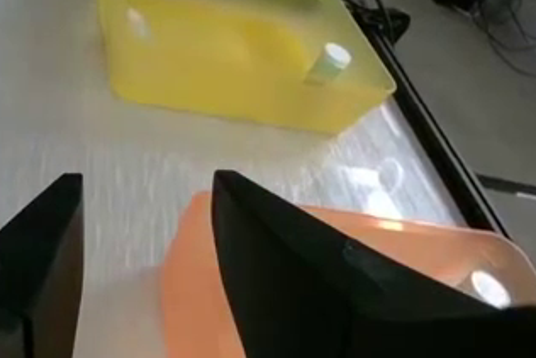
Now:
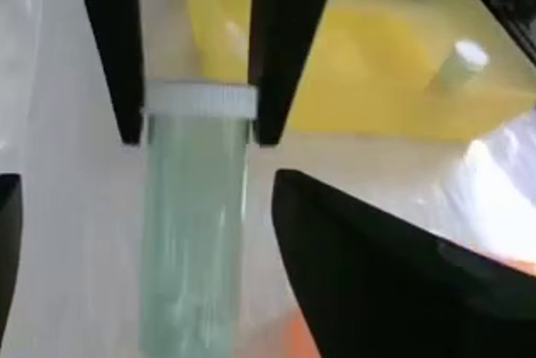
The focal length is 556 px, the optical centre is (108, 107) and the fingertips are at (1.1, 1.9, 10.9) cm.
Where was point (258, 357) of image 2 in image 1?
[133, 295]
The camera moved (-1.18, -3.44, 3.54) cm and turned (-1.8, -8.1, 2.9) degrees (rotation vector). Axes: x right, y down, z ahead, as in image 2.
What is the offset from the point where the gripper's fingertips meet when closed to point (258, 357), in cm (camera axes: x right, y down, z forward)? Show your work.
In image 1: (133, 295)
Lens distortion: small
Corrected for the turn = (133, 295) rotated by (1.8, 8.1, -2.9) degrees = (221, 275)
Parallax in y = 275 − 357 = -82 px
Pixels from centre = 275 − 107 = 168 px
Depth = (focal length × move down − pixels from centre × move ahead) / parallax = (556 × (-3.44) − 168 × 3.54) / (-82) = (-1912.64 − 594.72) / (-82) = -2507.36 / (-82) = 30.6 cm
Right of the camera = (x − centre x) × depth / focal length = (258 − 108) × 30.6 / 556 = 8.3 cm
Down from the camera = (y − centre y) × depth / focal length = (357 − 107) × 30.6 / 556 = 13.8 cm
Offset = (right, down, depth) − fingertips = (8.3, 13.8, 30.6) − (1.1, 1.9, 10.9) = (7.2, 11.9, 19.7) cm
Between the fingers? no
